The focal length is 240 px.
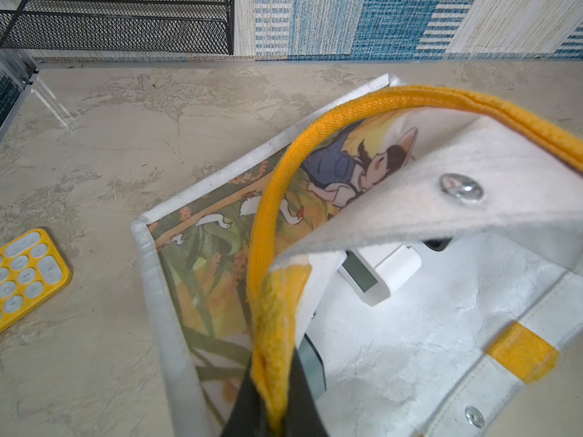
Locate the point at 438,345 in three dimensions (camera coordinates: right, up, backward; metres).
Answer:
(0.150, -0.121, -0.263)

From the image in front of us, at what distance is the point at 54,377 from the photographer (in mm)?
228

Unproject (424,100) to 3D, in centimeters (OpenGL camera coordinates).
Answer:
(6.6, 5.5, -12.4)

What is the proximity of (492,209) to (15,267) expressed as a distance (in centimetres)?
40.8

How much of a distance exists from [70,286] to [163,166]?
0.574 ft

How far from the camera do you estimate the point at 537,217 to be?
0.067 m

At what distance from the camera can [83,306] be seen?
0.839 feet

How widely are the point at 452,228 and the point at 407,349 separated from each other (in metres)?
0.235

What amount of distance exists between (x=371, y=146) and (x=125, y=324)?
28.7 centimetres

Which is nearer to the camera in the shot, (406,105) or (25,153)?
(406,105)

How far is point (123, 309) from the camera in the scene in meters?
0.259

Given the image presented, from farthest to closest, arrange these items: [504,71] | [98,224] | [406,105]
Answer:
[504,71] > [98,224] > [406,105]

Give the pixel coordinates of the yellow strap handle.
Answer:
[272, 211]

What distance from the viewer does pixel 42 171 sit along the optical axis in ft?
1.054

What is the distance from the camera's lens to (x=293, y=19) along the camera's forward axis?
440mm

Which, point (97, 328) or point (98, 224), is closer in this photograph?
point (97, 328)

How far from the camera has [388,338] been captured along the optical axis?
0.258 metres

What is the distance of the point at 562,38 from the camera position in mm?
545
